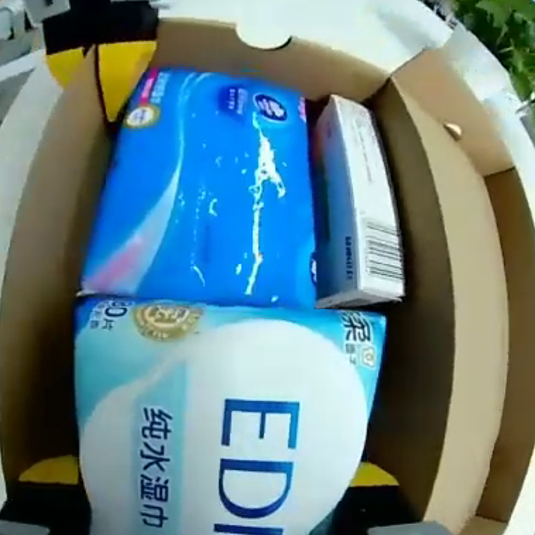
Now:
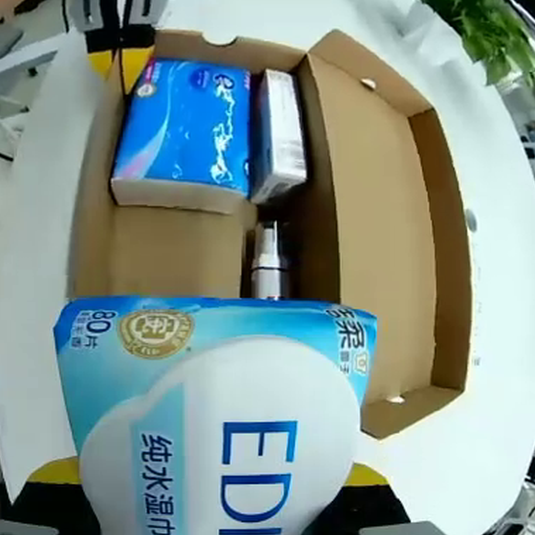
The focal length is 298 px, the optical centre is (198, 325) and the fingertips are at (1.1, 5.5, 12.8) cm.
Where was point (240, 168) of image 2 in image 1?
[306, 272]
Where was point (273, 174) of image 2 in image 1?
[357, 289]
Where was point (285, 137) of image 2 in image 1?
[374, 217]
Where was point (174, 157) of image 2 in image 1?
[190, 249]
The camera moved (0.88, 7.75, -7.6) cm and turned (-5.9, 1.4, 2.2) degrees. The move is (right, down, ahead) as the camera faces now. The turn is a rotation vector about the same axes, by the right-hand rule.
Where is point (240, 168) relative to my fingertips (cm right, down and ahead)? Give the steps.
Match in image 1: (306, 272)
Lens distortion: too large to triangulate
Depth by eye ≈ 19.0 cm
Right of the camera ≈ 3.0 cm
Down from the camera ≈ -11.2 cm
From the fingertips = (right, down, depth) − fingertips = (3.0, -11.2, 19.0) − (1.1, 5.5, 12.8) = (1.9, -16.7, 6.2) cm
If I closed now, would that point be between the fingertips? no
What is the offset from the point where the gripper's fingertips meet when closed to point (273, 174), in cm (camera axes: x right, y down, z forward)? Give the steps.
Match in image 1: (357, 289)
Lens distortion: too large to triangulate
Depth by eye ≈ 18.7 cm
Right of the camera ≈ 5.3 cm
Down from the camera ≈ -10.7 cm
From the fingertips = (right, down, depth) − fingertips = (5.3, -10.7, 18.7) − (1.1, 5.5, 12.8) = (4.2, -16.2, 5.9) cm
If I closed now, would that point be between the fingertips? no
